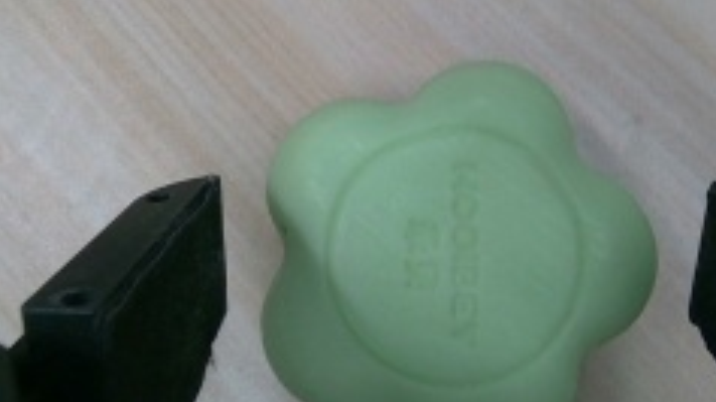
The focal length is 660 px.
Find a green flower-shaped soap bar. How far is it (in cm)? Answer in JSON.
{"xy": [469, 267], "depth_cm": 10.0}
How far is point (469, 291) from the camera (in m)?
0.100
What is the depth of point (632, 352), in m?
0.134
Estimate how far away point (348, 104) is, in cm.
10.9
